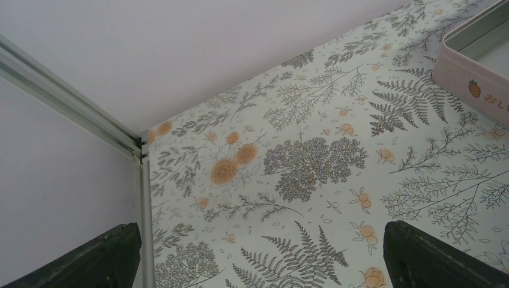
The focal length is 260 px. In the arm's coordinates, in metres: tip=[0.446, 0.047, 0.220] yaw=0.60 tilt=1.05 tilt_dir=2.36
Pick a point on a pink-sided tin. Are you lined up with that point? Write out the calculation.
Pink-sided tin: at (470, 70)
Spot straight below the gripper: (327, 285)
Error right in the picture ≈ 0.185 m
Error up in the picture ≈ 0.191 m
Picture right, in the arm's axes = (cos(yaw), sin(yaw)) = (cos(0.60), sin(0.60)) = (0.825, 0.565)
Picture up, in the arm's axes = (-sin(yaw), cos(yaw)) = (-0.565, 0.825)
Move = error right * picture right + error up * picture up = 0.185 * (0.825, 0.565) + 0.191 * (-0.565, 0.825) = (0.045, 0.262) m
Goal = tip + move = (0.446, 0.047) + (0.045, 0.262) = (0.491, 0.309) m
Length of the move = sqrt(0.045^2 + 0.262^2) = 0.266 m
Lined up (within 0.02 m)? 0.266 >= 0.02, so no
